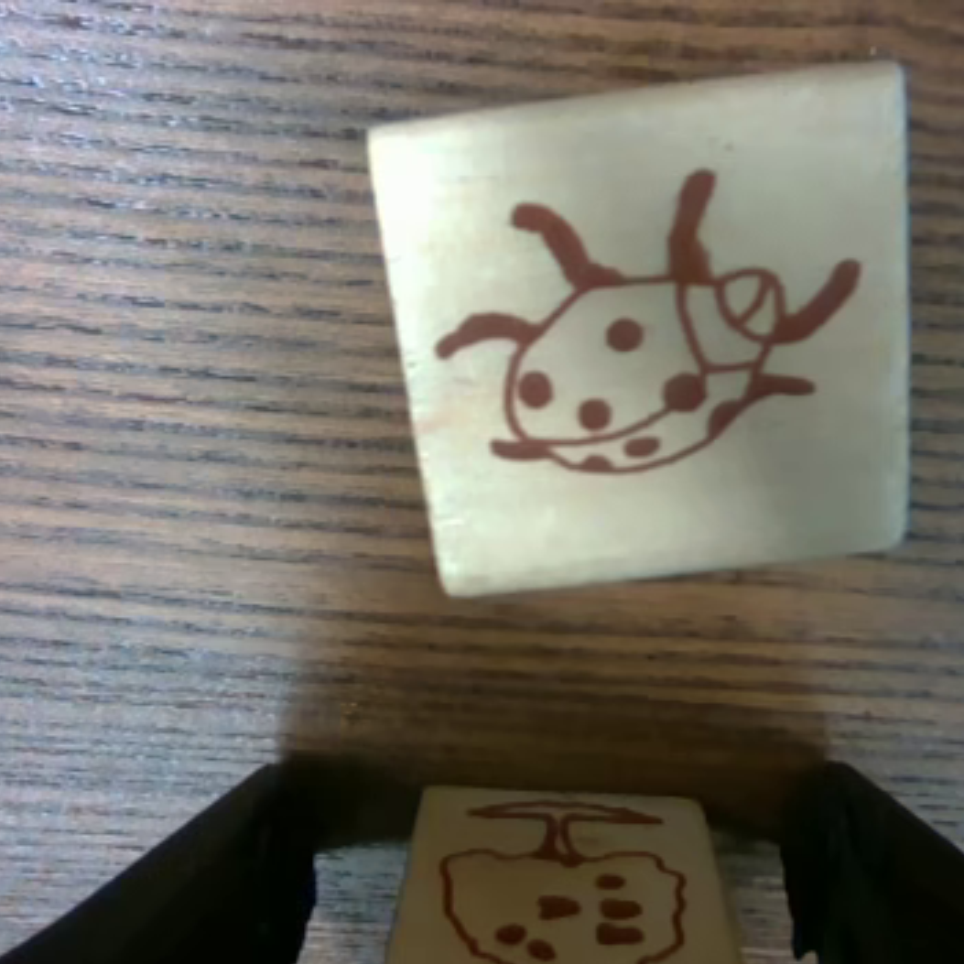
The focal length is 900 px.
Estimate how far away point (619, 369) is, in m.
0.05
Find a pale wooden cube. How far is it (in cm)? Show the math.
Pixel: (649, 234)
Edge pixels: (405, 361), (907, 302)
Apparent size = sqrt((907 - 405)^2 + (361 - 302)^2) = 505 px
Real size ≈ 3.0 cm
Depth = focal length * real size / apparent size = 900 * 3.0 / 505 = 5.3 cm
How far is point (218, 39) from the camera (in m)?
0.08
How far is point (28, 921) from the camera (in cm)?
10.3
